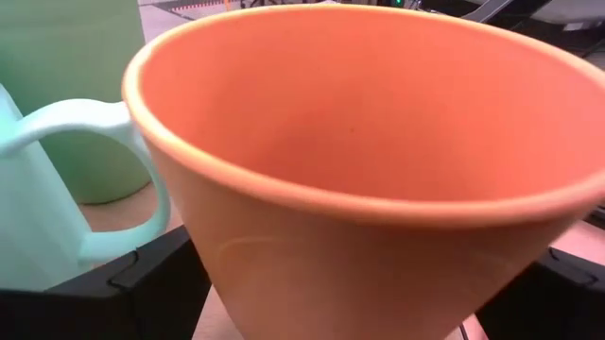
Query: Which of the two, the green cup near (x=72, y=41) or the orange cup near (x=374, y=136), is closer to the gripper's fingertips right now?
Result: The orange cup
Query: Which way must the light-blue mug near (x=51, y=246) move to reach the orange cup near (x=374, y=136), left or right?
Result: Right
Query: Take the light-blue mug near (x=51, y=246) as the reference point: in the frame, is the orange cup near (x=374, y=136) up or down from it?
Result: Up
